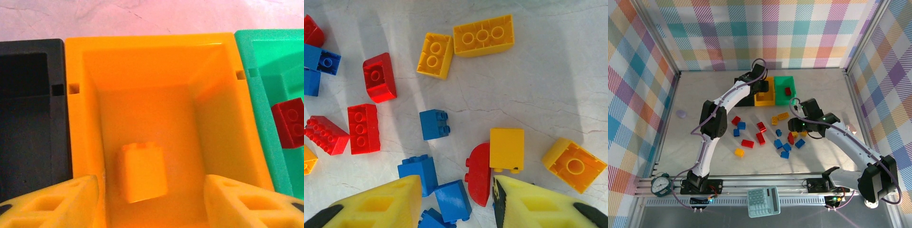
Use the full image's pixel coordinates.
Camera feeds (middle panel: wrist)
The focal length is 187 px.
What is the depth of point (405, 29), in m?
0.25
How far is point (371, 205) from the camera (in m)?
0.07
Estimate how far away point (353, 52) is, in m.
0.28
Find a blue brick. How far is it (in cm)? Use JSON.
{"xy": [454, 199], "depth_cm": 20.9}
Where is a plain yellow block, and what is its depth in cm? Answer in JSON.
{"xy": [507, 150], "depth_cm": 17.8}
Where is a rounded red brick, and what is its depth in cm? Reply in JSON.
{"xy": [479, 173], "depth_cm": 18.6}
